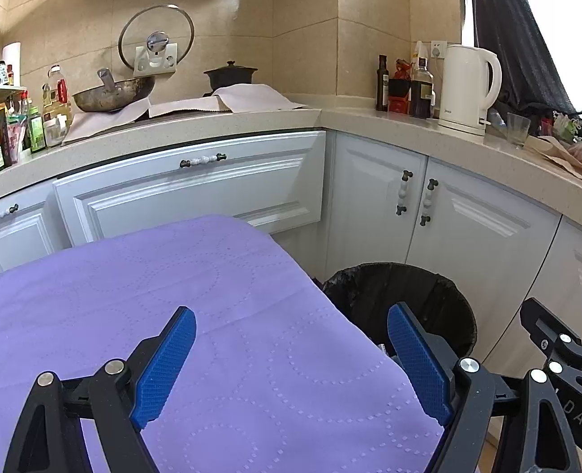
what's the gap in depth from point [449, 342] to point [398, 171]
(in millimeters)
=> 237
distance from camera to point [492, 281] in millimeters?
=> 490
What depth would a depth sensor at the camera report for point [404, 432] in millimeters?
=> 170
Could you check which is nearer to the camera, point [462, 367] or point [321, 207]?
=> point [462, 367]
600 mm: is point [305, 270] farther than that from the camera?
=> Yes
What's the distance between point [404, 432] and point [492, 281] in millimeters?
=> 484
